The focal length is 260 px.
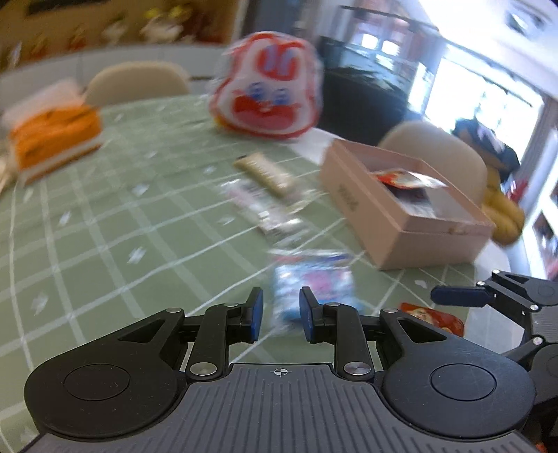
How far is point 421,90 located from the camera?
1.71 m

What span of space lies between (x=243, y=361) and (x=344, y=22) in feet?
9.21

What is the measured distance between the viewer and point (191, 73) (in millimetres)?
1131

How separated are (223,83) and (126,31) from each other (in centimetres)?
113.4

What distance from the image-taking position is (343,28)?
1.94 meters

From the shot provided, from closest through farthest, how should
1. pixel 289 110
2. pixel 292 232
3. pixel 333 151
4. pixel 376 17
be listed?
pixel 292 232 < pixel 333 151 < pixel 289 110 < pixel 376 17

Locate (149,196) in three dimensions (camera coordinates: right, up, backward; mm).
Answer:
(-148, 39, -271)

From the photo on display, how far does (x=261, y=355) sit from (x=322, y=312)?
7.9 centimetres

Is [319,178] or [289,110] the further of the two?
[289,110]

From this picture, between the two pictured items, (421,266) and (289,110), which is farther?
(289,110)

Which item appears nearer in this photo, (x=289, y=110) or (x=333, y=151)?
(x=333, y=151)

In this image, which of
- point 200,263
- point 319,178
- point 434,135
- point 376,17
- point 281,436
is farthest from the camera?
point 376,17

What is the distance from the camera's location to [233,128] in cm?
45.0

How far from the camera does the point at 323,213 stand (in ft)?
1.03

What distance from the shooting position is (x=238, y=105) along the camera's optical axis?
0.42 metres

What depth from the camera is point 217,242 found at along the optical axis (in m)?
0.24

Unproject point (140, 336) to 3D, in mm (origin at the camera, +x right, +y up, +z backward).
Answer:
(-47, -36, -74)

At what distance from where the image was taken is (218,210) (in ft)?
0.91

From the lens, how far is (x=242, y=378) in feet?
0.18

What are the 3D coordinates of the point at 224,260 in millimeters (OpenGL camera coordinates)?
(-48, -27, -223)

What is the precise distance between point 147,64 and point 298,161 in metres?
0.66

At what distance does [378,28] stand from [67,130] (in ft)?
9.97

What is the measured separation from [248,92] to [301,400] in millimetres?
463
